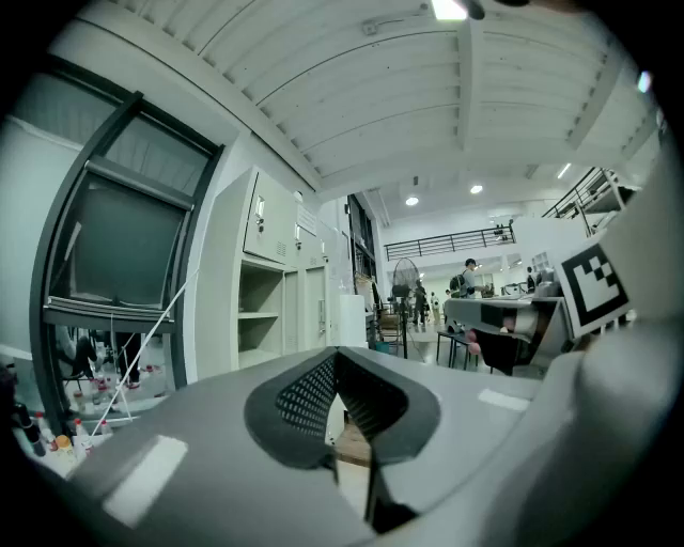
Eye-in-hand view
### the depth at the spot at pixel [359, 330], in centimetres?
approximately 153.2 cm

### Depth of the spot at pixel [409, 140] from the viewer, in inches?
approximately 56.0 in

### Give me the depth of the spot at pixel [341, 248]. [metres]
approximately 1.598 m

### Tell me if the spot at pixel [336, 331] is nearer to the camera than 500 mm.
no

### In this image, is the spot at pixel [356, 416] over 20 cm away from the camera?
no

